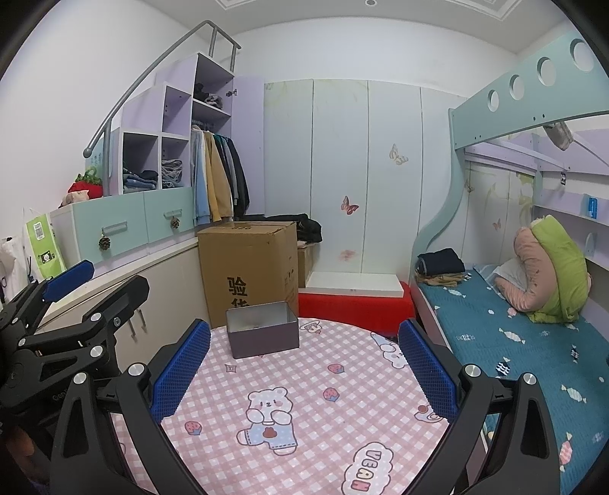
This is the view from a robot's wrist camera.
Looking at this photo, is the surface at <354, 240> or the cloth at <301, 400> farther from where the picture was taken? The surface at <354, 240>, I'd say.
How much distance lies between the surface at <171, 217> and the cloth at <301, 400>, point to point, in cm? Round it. Approximately 107 cm.
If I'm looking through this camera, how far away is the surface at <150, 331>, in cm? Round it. 81 cm or so.
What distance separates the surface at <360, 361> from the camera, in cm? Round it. 42 cm from the camera.
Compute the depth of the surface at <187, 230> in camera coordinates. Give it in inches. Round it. About 47 in from the camera.
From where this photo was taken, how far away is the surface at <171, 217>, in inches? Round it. Close to 41 in.
